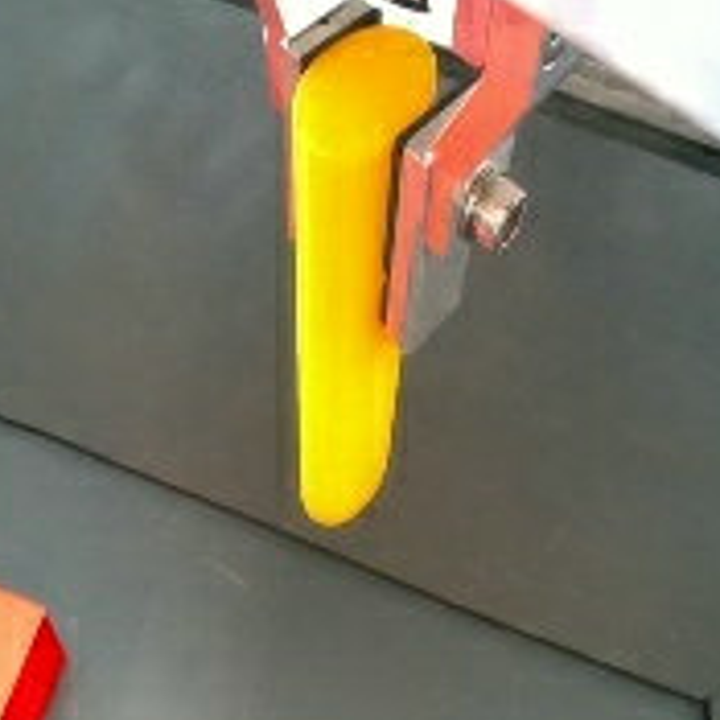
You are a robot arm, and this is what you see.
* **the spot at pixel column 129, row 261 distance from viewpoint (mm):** 364
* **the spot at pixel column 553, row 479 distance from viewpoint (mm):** 358
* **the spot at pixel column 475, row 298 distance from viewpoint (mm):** 349
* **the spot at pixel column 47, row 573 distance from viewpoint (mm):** 347
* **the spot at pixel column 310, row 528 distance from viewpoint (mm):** 372
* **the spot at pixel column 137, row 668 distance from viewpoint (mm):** 332
